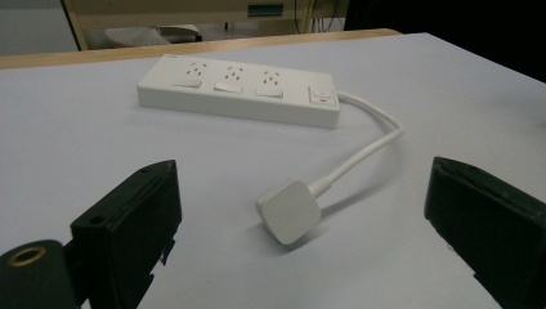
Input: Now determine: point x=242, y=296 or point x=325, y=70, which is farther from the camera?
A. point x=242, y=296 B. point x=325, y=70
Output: B
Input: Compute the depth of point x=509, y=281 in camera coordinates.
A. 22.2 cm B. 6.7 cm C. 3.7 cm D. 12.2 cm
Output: B
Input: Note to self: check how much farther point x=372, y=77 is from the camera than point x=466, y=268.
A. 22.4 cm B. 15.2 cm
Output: A
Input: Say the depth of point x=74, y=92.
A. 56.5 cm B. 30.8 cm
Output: B
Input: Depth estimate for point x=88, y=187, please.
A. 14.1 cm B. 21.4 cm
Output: B
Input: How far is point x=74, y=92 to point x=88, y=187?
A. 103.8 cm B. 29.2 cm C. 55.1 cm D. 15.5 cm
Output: D
